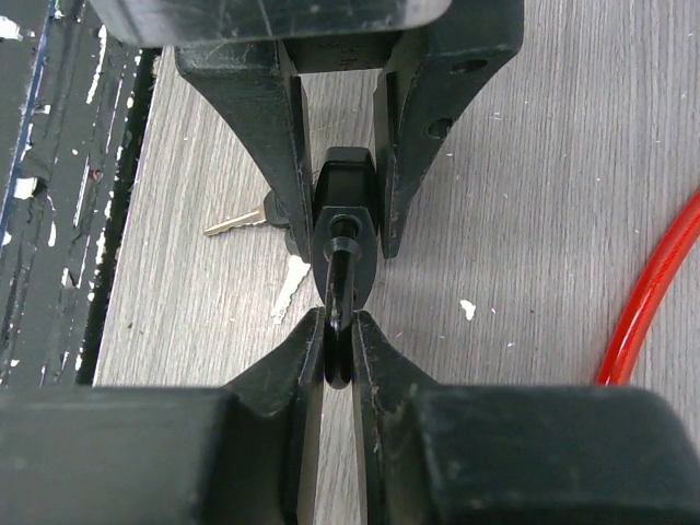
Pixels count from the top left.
Q1. Looking at this photo, what's the depth of point (326, 385)? Report lengths in cm.
A1. Around 22.0 centimeters.

Q2. Looking at this photo, what's the depth of point (397, 259)? Report lengths in cm.
A2. Around 22.5 centimeters.

Q3. Looking at this photo, what's the depth of point (174, 287)? Report lengths in cm.
A3. Around 23.1 centimeters.

Q4. Looking at this photo, what's the depth of point (620, 316)? Report lengths in cm.
A4. Around 21.4 centimeters.

Q5. Looking at this photo, what's the depth of point (486, 136)? Report lengths in cm.
A5. Around 23.1 centimeters.

